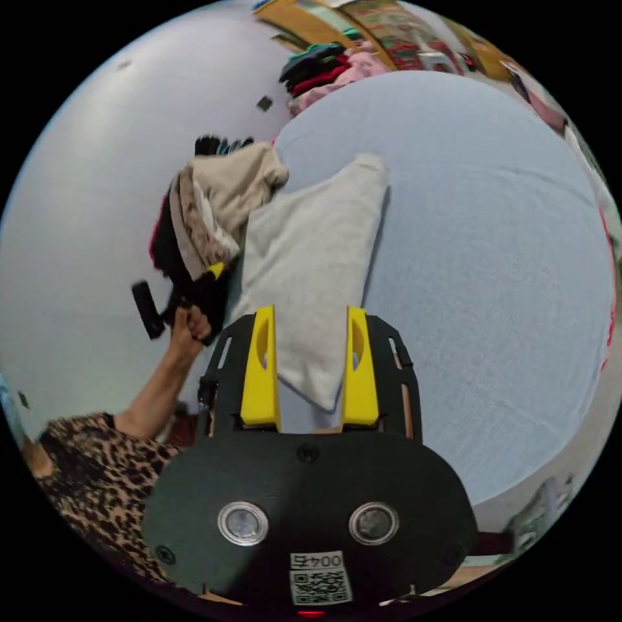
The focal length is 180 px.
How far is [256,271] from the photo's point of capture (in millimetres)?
397

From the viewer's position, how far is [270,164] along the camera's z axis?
0.491 meters

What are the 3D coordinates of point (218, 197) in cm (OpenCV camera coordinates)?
(-28.4, -36.5, 43.8)

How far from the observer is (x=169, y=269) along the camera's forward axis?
45.7 centimetres

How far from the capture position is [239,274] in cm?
52.3

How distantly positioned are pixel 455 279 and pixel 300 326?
22.6cm

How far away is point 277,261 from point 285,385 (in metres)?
0.241

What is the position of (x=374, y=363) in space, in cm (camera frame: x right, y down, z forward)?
(3.0, 2.2, 8.0)

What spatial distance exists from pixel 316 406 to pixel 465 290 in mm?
272

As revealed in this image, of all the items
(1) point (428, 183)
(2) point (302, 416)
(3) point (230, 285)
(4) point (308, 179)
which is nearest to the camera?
(1) point (428, 183)

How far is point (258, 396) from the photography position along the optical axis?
66 millimetres

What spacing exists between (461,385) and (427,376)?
0.047 m

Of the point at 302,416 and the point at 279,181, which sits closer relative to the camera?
the point at 302,416

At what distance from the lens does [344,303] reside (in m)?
0.229

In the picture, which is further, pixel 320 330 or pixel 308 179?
pixel 308 179

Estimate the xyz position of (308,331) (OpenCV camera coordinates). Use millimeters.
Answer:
(-4, 20, 261)

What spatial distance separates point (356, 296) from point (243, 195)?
0.534m

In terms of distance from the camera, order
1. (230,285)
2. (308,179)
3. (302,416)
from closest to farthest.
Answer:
(302,416) < (308,179) < (230,285)

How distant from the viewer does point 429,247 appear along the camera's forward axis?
205mm

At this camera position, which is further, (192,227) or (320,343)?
(192,227)

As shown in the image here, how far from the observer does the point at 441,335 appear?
192 mm

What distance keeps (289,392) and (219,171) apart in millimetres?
674

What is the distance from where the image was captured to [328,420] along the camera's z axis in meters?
0.253
